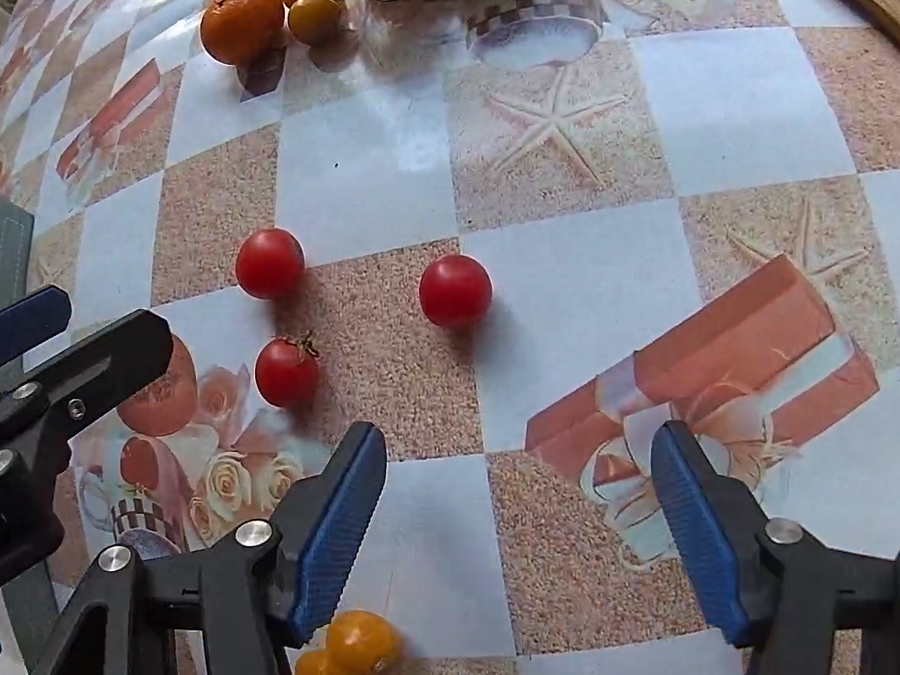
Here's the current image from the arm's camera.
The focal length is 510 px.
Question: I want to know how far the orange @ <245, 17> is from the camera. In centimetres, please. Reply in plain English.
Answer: From the lens, the orange @ <245, 17> is about 16.1 centimetres away.

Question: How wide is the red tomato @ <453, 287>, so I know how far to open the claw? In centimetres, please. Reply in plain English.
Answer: The breadth of the red tomato @ <453, 287> is about 2.0 centimetres.

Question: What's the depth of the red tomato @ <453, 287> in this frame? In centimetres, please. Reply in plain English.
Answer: Along the camera's viewing axis, the red tomato @ <453, 287> is 13.1 centimetres out.

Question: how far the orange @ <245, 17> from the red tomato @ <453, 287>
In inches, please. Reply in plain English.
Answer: The Euclidean distance from the orange @ <245, 17> to the red tomato @ <453, 287> measures 5.8 inches.

